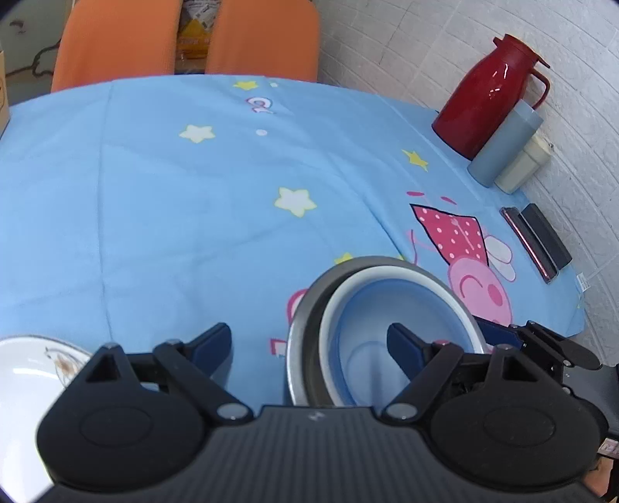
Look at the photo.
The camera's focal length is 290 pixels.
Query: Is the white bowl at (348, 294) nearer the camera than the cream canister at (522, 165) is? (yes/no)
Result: yes
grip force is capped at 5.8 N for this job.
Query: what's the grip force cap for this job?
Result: the grip force is capped at 5.8 N.
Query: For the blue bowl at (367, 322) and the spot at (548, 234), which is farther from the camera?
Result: the spot at (548, 234)
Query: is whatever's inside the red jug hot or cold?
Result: i can't tell the temperature of anything in the jug from a photo.
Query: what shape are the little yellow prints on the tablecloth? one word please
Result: stars
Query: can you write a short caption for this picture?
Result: a black gripper hovers near nested bowls on a cartoon-print table, with a red jug by the wall.
